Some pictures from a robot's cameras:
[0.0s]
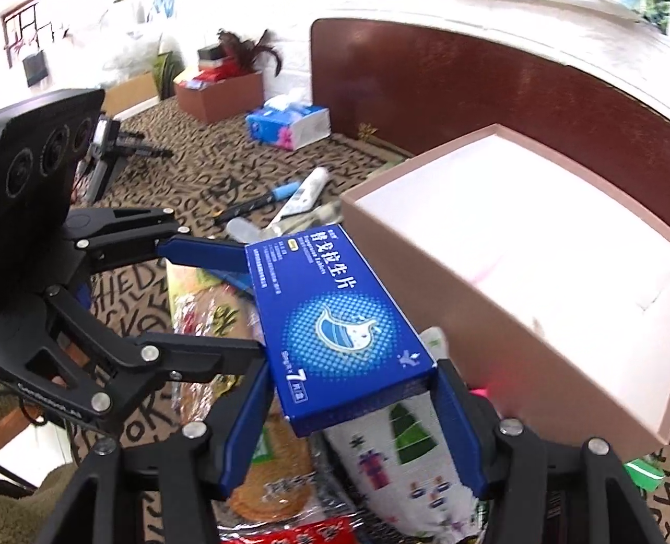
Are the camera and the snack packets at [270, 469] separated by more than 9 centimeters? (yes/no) yes
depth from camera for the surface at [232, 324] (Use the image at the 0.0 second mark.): 24.4 centimeters
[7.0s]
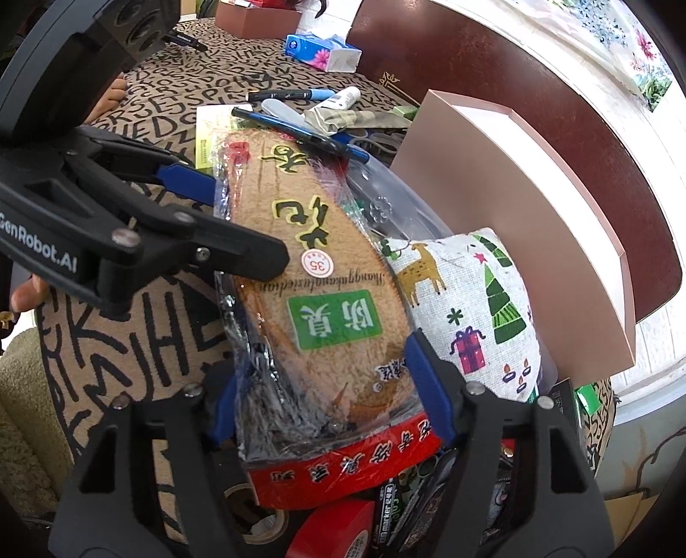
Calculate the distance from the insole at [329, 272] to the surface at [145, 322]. 12.2 centimeters
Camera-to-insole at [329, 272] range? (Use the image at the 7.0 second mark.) 11.9 centimeters
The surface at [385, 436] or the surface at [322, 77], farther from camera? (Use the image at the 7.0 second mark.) the surface at [322, 77]
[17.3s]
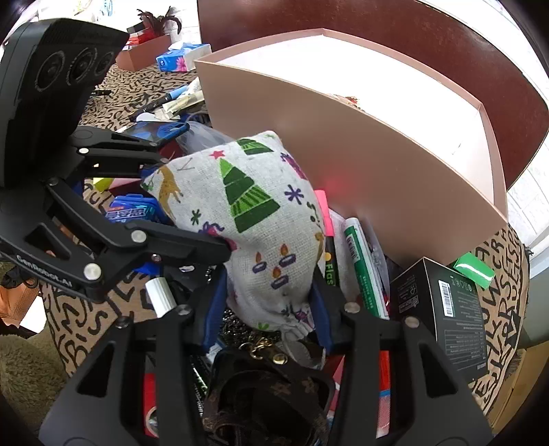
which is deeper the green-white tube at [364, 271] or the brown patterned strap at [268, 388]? the green-white tube
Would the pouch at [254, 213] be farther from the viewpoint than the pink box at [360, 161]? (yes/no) no
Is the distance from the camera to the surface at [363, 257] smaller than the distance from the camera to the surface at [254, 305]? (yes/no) no
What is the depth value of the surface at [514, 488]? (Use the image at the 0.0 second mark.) 5.0 centimeters
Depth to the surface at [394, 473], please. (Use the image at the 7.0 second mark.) 9.2 centimeters
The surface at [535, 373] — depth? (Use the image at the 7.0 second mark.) 10.9 centimeters
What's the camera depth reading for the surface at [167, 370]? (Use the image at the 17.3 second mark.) 4.2 centimeters
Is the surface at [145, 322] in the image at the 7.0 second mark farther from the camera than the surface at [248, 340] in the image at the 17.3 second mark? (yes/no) yes
